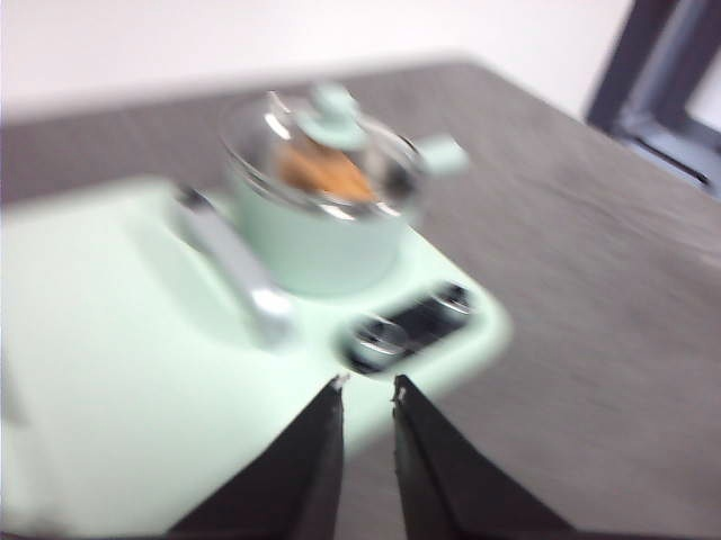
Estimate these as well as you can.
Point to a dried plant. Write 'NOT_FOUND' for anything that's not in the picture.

NOT_FOUND

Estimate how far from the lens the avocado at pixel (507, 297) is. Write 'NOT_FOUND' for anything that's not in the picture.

NOT_FOUND

